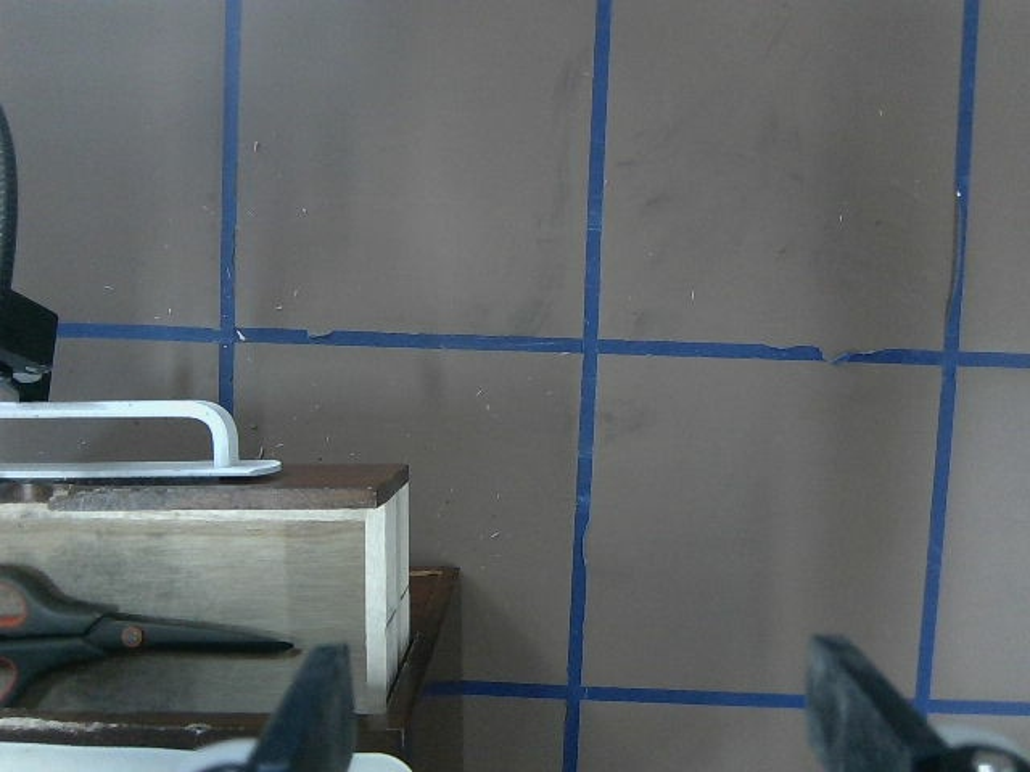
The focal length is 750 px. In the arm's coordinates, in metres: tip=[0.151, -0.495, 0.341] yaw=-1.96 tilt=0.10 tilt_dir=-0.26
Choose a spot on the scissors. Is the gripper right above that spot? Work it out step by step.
Scissors: pixel (52, 631)
Going straight down, the gripper lands at: (548, 472)
Gap right in the picture ≈ -0.231 m
Gap up in the picture ≈ -0.048 m
Picture right, in the arm's axes = (cos(yaw), sin(yaw)) = (cos(-1.96), sin(-1.96)) = (-0.379, -0.925)
Picture up, in the arm's axes = (-sin(yaw), cos(yaw)) = (0.925, -0.379)
Move = gap right · picture right + gap up · picture up = -0.231 · (-0.379, -0.925) + (-0.048) · (0.925, -0.379) = (0.043, 0.232) m
Goal = tip + move = (0.151, -0.495) + (0.043, 0.232) = (0.194, -0.263) m
Distance to move = √(0.043² + 0.232²) = 0.236 m
Lined up (within 0.02 m)? 0.236 ≥ 0.02, so no
